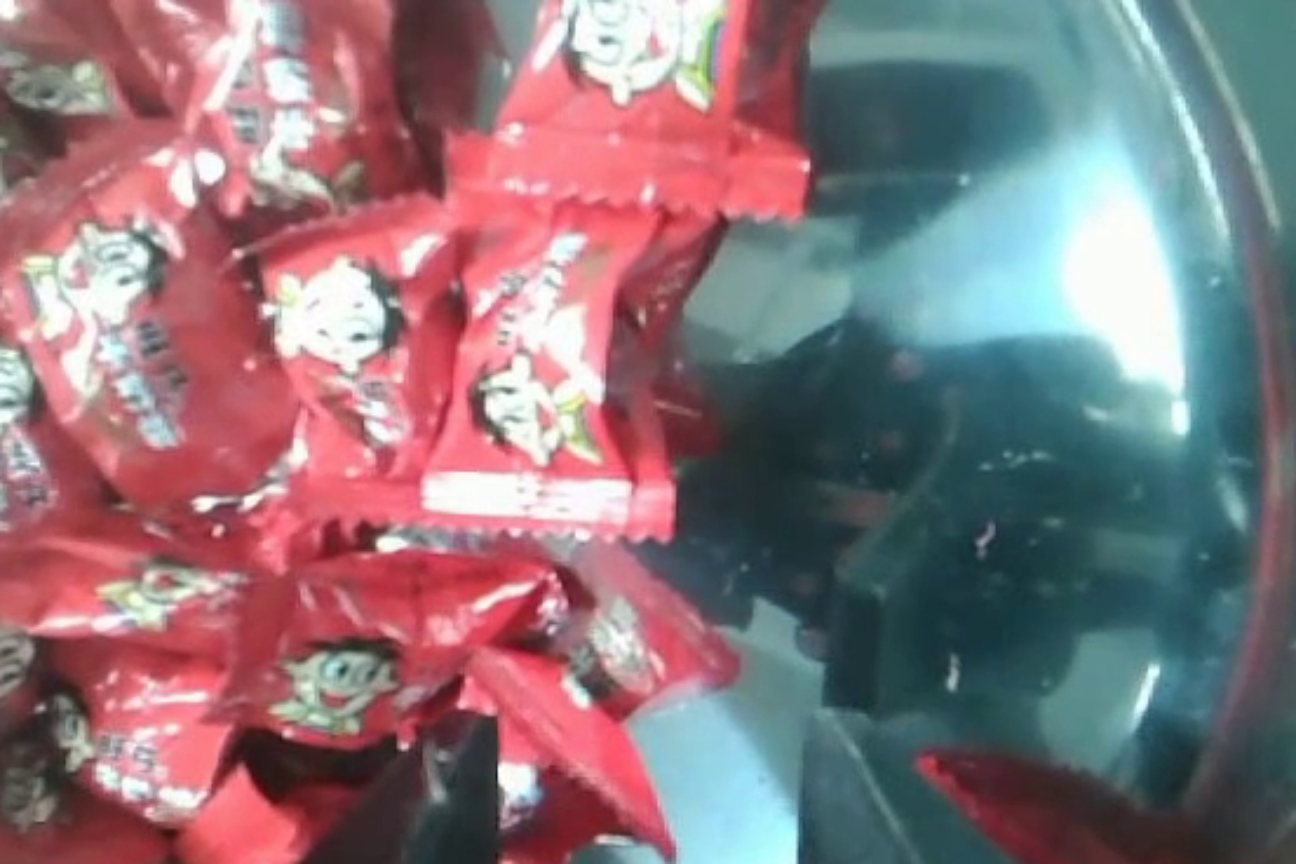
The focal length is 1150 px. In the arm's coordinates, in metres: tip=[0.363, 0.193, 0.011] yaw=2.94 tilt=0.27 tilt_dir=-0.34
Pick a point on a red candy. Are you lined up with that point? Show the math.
Red candy: pixel (571, 759)
Going straight down, the gripper lands at: (699, 702)
Error right in the picture: about -0.012 m
Error up in the picture: about -0.002 m
Picture right, in the arm's axes = (cos(yaw), sin(yaw)) = (cos(2.94), sin(2.94)) = (-0.980, 0.200)
Picture up, in the arm's axes = (-sin(yaw), cos(yaw)) = (-0.200, -0.980)
Move = error right * picture right + error up * picture up = -0.012 * (-0.980, 0.200) + (-0.002) * (-0.200, -0.980) = (0.012, 0.000) m
Goal = tip + move = (0.363, 0.193) + (0.012, 0.000) = (0.375, 0.193) m
Distance to move = sqrt(0.012^2 + 0.000^2) = 0.012 m
Lined up (within 0.02 m)? 0.012 < 0.02, so yes
